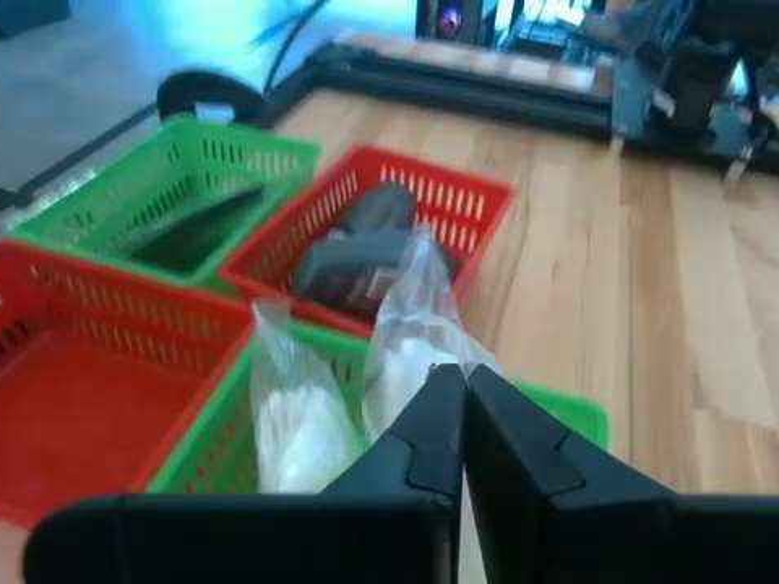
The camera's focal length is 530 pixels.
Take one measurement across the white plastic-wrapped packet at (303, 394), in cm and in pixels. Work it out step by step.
True size ≈ 3.2 cm
Endpoints: (250, 400), (339, 391)
Size in pixels = √((339 − 250)² + (400 − 391)²) = 89 px
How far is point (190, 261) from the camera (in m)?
0.298
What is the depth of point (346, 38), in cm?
66.0
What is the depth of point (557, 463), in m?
0.065
